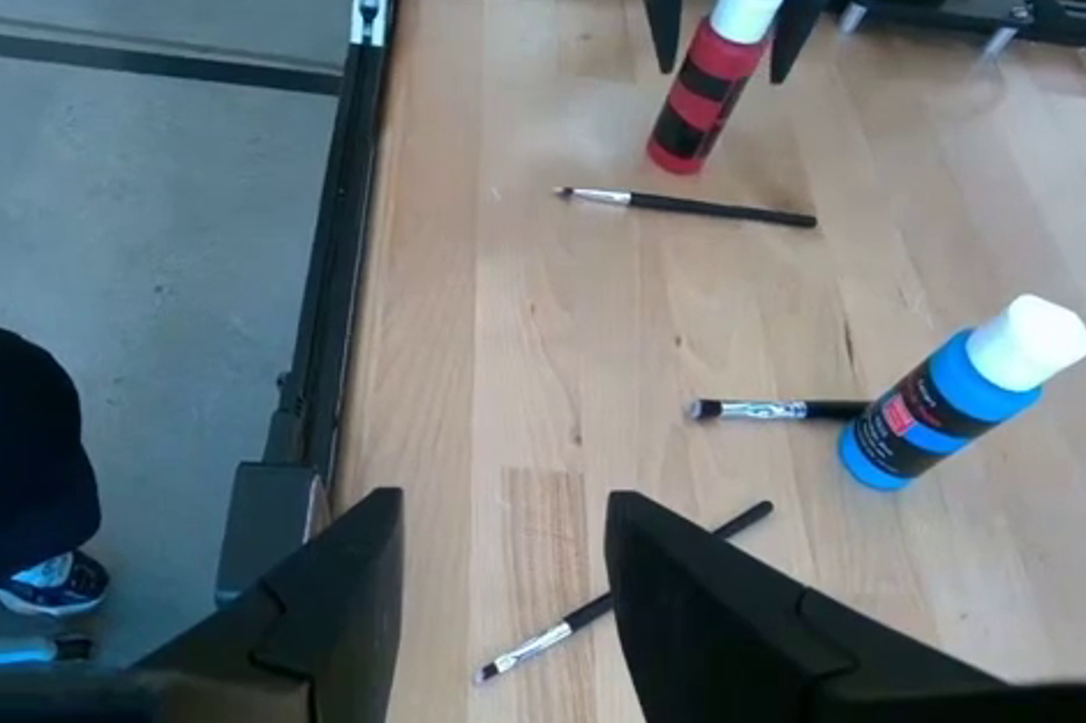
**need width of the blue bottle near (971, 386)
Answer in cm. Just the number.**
3.3

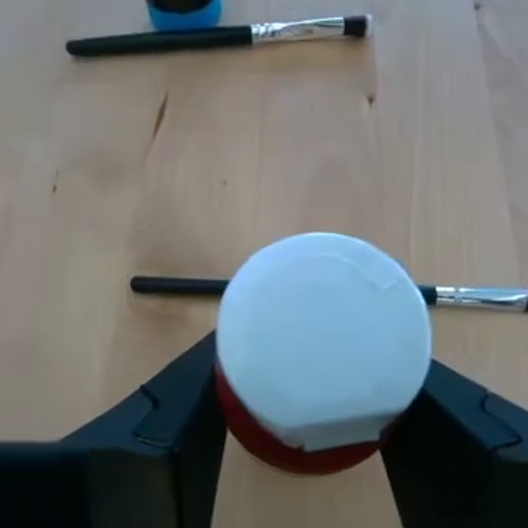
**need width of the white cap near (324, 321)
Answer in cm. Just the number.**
2.7

